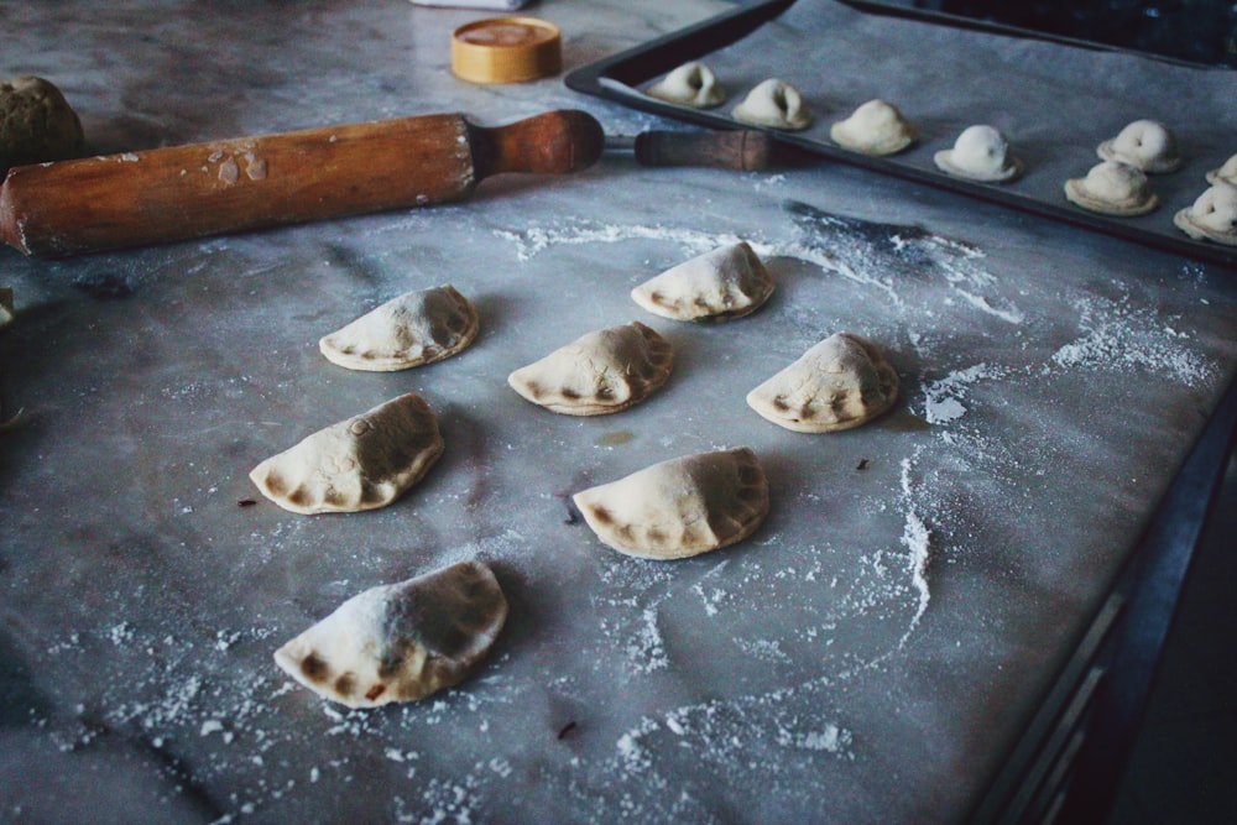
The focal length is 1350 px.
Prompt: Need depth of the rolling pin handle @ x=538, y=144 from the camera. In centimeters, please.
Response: Looking through the camera, the rolling pin handle @ x=538, y=144 is about 79.1cm away.

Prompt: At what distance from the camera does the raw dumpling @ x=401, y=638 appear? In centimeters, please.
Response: The distance from the camera to the raw dumpling @ x=401, y=638 is 52.0cm.

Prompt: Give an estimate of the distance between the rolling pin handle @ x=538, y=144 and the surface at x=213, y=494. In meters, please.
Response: The vector from the rolling pin handle @ x=538, y=144 to the surface at x=213, y=494 has a length of 0.307m.

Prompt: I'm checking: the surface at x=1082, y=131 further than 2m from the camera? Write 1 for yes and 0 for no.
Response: 0

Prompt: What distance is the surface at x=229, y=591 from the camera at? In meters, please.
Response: Looking through the camera, the surface at x=229, y=591 is about 0.550m away.

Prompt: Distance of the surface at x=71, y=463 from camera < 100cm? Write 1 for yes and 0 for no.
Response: 1

